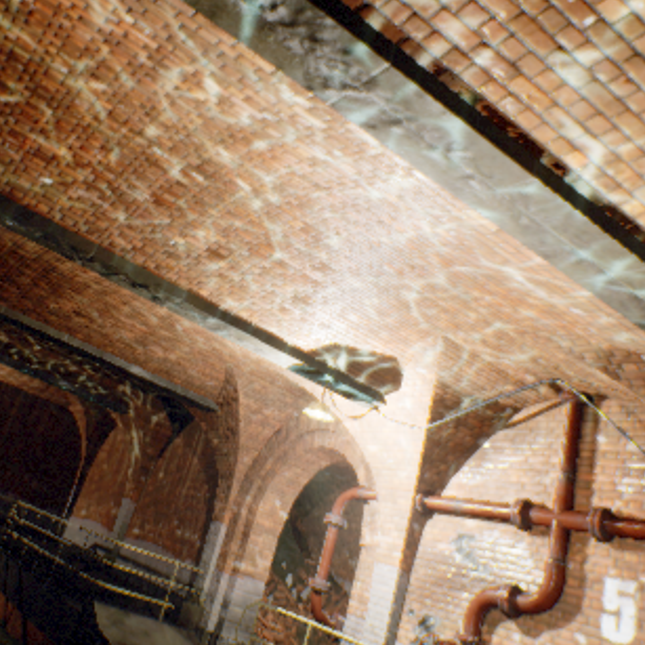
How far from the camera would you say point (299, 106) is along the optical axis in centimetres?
460

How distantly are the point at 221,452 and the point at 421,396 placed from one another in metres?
6.29

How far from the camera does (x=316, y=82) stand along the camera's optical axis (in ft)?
13.0

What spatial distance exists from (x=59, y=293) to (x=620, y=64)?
9358 mm

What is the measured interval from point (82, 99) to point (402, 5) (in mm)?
3220

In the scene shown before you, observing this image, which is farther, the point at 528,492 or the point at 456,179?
the point at 528,492

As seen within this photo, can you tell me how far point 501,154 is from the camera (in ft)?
13.8

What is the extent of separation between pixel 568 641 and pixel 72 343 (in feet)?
29.5

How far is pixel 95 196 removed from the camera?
6883 mm

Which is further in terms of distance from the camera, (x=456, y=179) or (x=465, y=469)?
(x=465, y=469)

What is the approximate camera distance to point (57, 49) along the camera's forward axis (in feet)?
16.2

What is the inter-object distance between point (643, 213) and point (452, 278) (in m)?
2.31

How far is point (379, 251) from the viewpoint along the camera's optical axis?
677 cm

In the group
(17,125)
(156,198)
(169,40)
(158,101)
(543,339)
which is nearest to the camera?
(169,40)

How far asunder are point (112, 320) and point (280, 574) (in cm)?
911

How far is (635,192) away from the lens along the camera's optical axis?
4587 millimetres

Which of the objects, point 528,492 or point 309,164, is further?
point 528,492

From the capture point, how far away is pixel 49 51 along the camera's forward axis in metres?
5.01

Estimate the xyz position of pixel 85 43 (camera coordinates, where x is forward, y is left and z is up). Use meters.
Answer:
(4.78, 1.81, 2.14)

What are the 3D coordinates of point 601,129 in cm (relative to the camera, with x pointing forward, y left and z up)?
(416, -163, 116)

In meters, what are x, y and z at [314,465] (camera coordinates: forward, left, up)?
(13.58, 0.25, -2.76)

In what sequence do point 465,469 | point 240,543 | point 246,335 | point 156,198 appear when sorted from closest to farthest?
point 156,198 < point 246,335 < point 465,469 < point 240,543

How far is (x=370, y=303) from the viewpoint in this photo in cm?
800
